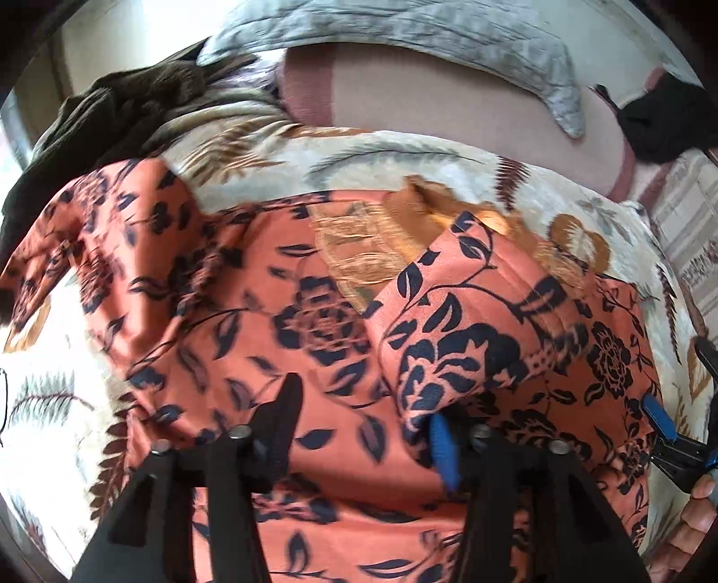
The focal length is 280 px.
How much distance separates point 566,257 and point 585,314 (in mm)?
71

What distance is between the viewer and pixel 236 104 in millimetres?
324

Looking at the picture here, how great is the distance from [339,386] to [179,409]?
0.345 feet

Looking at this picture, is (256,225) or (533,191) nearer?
(256,225)

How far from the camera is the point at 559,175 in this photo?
1.236 ft

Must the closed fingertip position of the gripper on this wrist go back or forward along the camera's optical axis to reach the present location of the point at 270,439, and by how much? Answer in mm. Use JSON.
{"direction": "back", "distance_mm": 56}

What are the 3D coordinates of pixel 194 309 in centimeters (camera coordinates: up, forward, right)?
(-0.1, 17.3, -11.7)

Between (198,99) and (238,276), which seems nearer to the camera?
(238,276)

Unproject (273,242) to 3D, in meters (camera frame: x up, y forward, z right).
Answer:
(0.055, 0.220, -0.071)

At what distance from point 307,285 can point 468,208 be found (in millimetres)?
179

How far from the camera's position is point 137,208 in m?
0.150

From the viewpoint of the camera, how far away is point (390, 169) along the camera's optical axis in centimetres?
29.3

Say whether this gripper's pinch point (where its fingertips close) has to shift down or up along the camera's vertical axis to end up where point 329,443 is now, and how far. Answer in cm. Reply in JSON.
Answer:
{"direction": "down", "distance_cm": 4.6}

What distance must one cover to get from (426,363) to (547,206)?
1.161 feet

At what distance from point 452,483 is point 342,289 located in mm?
156

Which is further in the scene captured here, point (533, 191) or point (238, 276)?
point (533, 191)

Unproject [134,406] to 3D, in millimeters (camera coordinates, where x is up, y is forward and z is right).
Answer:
(-64, 129, -147)

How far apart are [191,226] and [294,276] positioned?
0.344 ft

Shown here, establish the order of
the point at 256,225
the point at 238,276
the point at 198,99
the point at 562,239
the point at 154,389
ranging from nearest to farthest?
the point at 154,389 < the point at 238,276 < the point at 256,225 < the point at 562,239 < the point at 198,99

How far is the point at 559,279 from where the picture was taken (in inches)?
8.35

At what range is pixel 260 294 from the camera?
0.638 feet

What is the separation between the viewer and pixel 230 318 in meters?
0.182

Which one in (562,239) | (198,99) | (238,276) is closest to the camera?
(238,276)

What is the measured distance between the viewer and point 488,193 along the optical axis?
11.34 inches

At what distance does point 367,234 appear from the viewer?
227 mm

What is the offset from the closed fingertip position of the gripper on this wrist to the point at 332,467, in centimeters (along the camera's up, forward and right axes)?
(-5.9, 1.2, -1.5)

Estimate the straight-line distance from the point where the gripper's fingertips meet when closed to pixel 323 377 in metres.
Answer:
0.044
